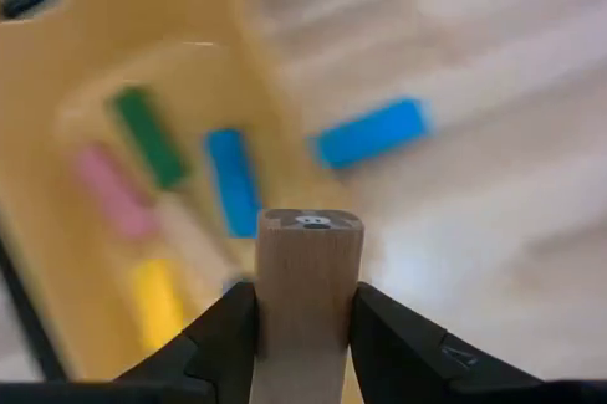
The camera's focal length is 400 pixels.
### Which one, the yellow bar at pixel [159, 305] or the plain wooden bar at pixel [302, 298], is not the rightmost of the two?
the yellow bar

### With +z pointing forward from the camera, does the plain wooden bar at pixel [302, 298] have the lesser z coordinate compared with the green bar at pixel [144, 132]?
yes

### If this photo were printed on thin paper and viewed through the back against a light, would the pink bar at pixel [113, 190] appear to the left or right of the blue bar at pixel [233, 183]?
right

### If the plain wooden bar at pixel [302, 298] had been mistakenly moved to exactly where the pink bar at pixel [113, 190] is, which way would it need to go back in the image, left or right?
right

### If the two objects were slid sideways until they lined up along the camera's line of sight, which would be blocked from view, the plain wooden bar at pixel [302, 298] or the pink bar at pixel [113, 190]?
the pink bar

